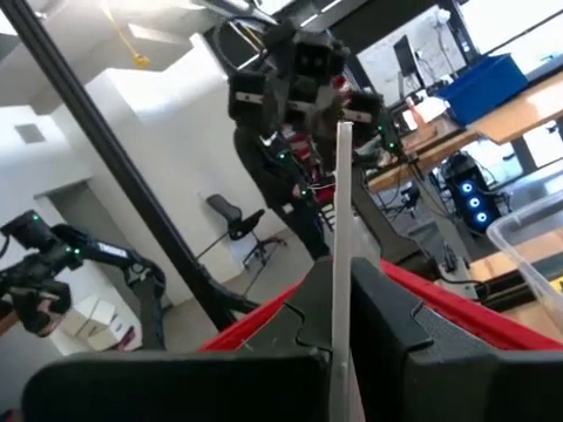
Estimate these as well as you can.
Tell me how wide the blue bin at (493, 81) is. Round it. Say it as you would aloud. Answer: twenty-eight centimetres
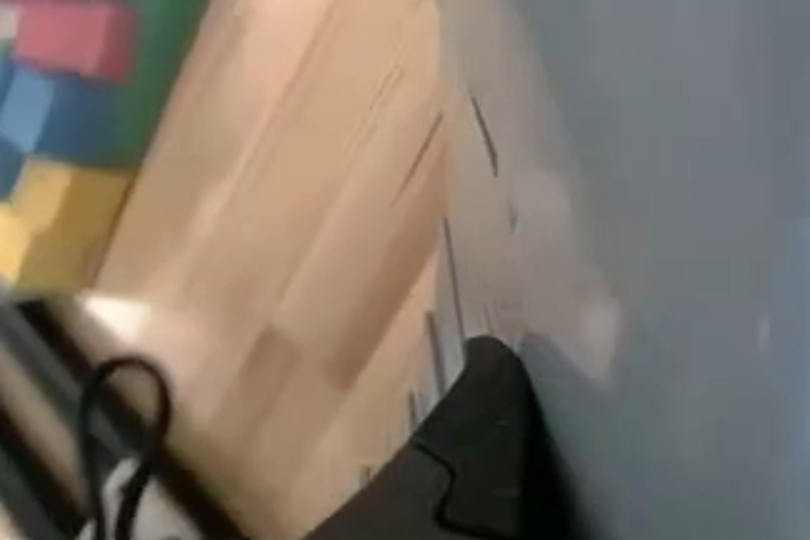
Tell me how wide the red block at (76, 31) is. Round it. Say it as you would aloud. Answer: three centimetres
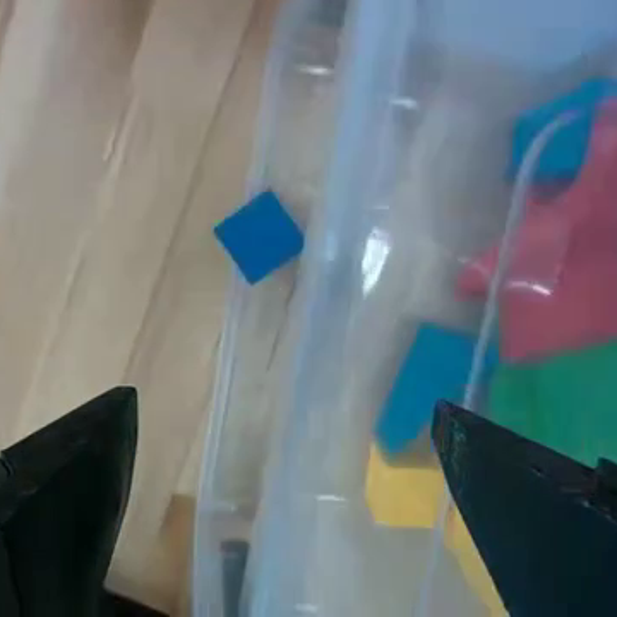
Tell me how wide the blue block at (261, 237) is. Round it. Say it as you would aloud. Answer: three centimetres
